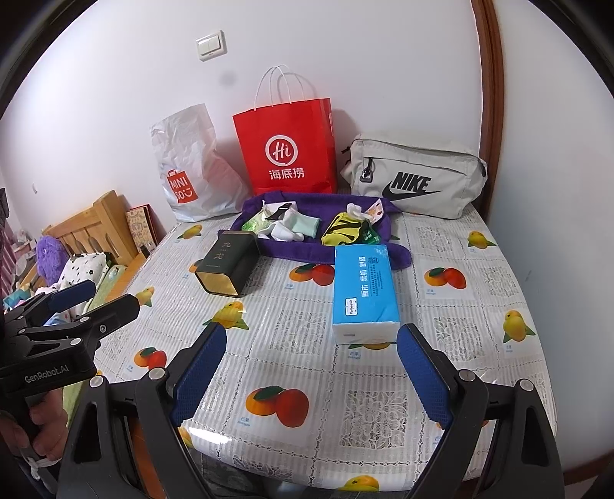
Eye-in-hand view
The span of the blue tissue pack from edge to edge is 8cm.
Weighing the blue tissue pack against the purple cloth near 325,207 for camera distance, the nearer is the blue tissue pack.
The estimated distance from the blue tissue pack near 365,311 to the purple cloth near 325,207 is 36cm.
